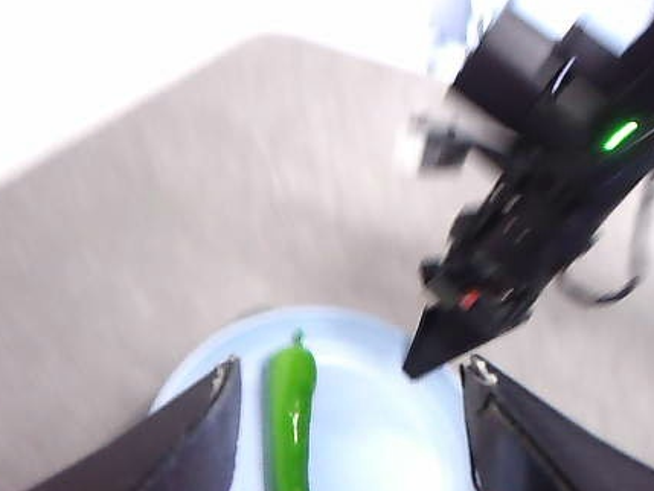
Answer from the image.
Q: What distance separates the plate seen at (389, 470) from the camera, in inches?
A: 20.1 in
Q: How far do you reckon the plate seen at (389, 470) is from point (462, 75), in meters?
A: 0.299 m
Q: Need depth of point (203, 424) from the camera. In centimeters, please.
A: 10.4 cm
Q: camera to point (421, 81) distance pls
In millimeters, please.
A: 954 mm
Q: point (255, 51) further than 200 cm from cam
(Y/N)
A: N
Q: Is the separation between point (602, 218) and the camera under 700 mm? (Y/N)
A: Y
